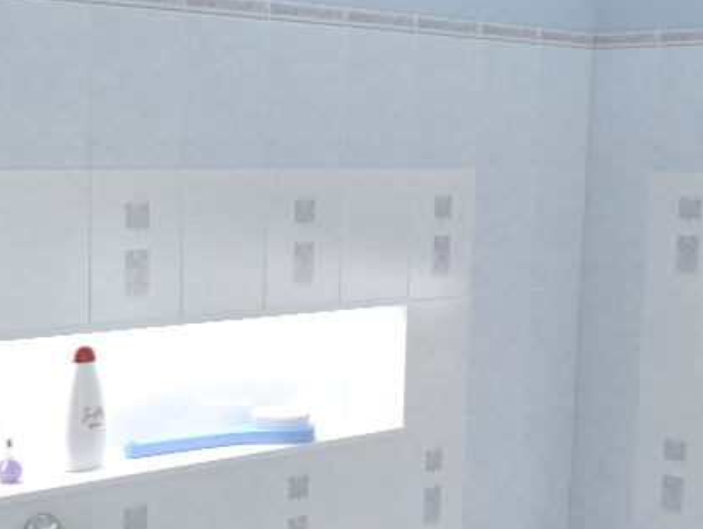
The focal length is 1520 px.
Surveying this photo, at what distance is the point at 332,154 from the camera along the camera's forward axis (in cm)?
365

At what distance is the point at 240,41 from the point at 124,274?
599 millimetres

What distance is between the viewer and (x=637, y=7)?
4292 millimetres

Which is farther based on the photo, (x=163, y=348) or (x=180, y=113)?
(x=163, y=348)

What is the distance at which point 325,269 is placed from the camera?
3.66m

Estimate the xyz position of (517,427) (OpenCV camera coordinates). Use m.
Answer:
(0.46, 0.46, 4.27)

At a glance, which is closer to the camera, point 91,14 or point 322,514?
point 91,14

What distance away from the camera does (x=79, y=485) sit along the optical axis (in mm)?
3154

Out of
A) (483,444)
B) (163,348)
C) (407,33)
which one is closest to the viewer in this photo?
(163,348)

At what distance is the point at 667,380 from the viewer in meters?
4.26

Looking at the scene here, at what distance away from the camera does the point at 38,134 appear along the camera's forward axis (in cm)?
303

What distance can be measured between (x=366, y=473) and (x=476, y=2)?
1243 millimetres

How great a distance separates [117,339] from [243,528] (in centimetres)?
53

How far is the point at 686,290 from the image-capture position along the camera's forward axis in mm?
4211

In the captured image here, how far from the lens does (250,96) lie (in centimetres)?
345

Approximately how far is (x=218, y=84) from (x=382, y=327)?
34.8 inches

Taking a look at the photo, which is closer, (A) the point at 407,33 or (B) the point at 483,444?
(A) the point at 407,33

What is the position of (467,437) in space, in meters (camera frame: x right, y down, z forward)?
(0.31, 0.47, 4.11)

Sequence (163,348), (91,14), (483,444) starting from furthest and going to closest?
(483,444) → (163,348) → (91,14)

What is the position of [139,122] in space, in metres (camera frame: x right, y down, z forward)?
(-0.45, -0.30, 3.22)

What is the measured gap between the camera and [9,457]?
3127 millimetres

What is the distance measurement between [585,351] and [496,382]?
1.25 ft

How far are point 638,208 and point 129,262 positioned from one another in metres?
1.68
